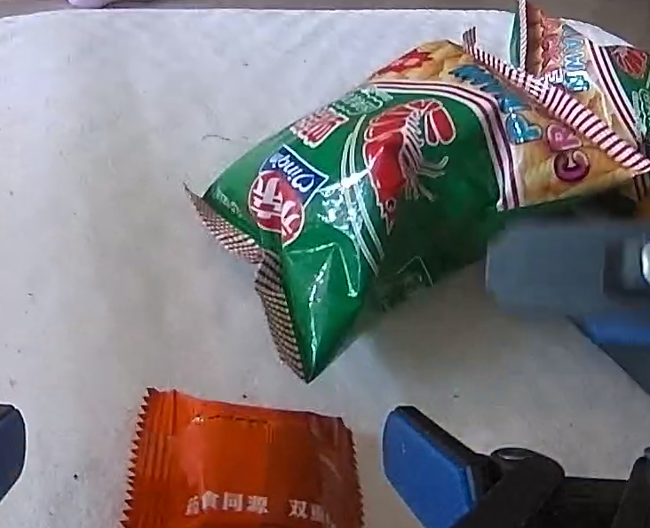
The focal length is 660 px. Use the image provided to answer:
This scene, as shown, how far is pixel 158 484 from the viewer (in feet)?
0.53

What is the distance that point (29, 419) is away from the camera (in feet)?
0.59

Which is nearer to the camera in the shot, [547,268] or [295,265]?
[547,268]

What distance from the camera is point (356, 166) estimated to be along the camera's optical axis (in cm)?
20.8

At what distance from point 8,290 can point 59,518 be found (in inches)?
3.64

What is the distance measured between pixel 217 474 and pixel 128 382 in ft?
0.18

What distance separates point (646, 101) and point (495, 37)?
0.800 ft

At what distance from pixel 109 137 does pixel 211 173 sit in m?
0.06

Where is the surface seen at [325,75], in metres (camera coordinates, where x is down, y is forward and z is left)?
(-0.113, 0.389, -0.002)

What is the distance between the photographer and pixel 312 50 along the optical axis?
41.5 centimetres

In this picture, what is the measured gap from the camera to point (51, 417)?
0.18 m

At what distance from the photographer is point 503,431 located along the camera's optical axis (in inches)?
8.48

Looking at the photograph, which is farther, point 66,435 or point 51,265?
point 51,265

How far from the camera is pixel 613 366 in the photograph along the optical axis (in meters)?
0.25

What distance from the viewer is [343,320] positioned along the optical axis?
0.20m

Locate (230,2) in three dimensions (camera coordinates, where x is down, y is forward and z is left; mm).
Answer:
(-741, 1759, 248)

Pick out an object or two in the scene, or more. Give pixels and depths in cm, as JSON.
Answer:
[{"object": "small orange packet", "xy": [239, 491], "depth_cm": 15.6}, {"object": "green cracker bag", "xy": [385, 202], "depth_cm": 20.1}]

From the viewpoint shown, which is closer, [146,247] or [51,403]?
[51,403]
